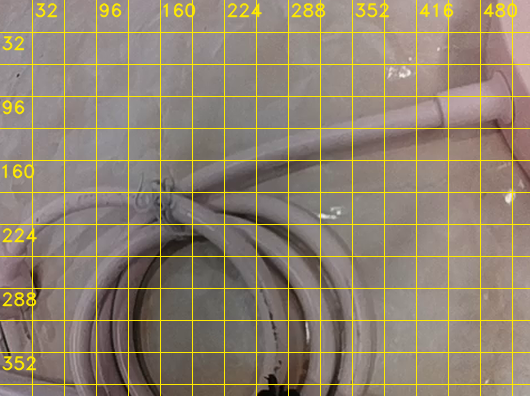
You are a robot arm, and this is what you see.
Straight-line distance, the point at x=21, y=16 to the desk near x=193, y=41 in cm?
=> 18.1 cm
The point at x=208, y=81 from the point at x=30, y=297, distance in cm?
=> 11.9 cm
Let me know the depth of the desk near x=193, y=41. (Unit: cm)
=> 14.9 cm
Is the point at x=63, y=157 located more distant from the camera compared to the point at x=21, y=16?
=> no
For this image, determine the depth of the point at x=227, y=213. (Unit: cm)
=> 12.0 cm
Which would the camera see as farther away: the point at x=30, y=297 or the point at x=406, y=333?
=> the point at x=30, y=297
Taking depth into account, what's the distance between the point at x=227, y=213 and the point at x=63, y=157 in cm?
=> 9.3 cm
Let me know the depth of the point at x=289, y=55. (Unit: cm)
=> 13.0 cm
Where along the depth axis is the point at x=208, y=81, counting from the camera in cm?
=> 14.1 cm
